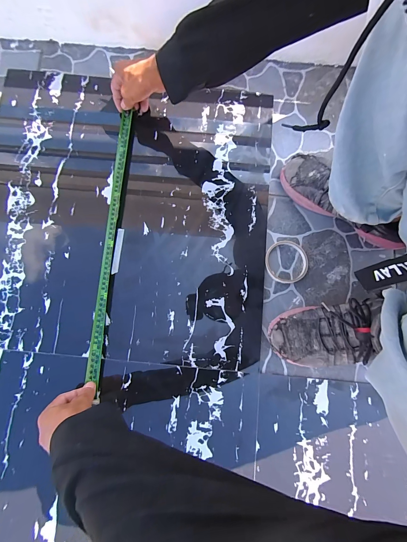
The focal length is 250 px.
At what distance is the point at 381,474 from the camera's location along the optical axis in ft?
1.404

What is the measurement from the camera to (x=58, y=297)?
0.474 meters

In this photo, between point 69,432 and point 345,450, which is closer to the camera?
point 69,432

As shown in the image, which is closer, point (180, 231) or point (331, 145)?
point (180, 231)

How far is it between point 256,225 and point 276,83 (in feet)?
1.152

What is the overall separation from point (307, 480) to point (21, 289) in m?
0.620

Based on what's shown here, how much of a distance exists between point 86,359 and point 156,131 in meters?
0.482

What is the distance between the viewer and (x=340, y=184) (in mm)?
358

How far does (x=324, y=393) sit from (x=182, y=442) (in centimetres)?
27.2

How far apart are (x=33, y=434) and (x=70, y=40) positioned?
839 millimetres

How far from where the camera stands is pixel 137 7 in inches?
19.82

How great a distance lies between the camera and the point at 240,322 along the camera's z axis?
0.474m

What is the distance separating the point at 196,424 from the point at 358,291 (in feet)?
1.306

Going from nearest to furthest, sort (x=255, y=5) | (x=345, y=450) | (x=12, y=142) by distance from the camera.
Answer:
(x=255, y=5), (x=345, y=450), (x=12, y=142)

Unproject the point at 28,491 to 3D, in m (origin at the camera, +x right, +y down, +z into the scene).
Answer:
(-0.292, 0.369, 0.417)

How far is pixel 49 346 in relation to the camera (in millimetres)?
459

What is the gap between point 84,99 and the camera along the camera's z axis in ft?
1.809

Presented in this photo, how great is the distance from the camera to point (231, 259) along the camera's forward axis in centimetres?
49.4

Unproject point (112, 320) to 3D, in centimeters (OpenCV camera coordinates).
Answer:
(-17.1, 9.2, 46.9)

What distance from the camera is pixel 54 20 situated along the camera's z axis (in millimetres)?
544

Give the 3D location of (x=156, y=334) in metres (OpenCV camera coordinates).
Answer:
(-0.089, 0.119, 0.466)

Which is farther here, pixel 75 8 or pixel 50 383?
pixel 75 8

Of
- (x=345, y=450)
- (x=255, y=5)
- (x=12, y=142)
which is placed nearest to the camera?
(x=255, y=5)
